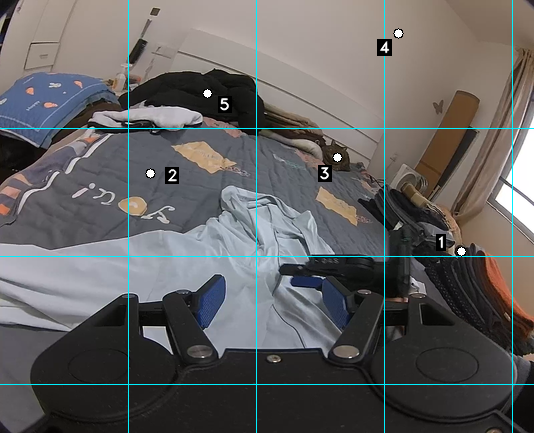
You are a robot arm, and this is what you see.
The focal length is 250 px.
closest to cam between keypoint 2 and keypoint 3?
Of keypoint 3 and keypoint 2, the one nearer the lens is keypoint 2.

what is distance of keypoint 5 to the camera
Keypoint 5 has a depth from the camera of 1.20 m.

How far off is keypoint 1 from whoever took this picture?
The depth of keypoint 1 is 0.71 m.

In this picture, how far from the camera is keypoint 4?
From the lens, keypoint 4 is about 1.45 m away.

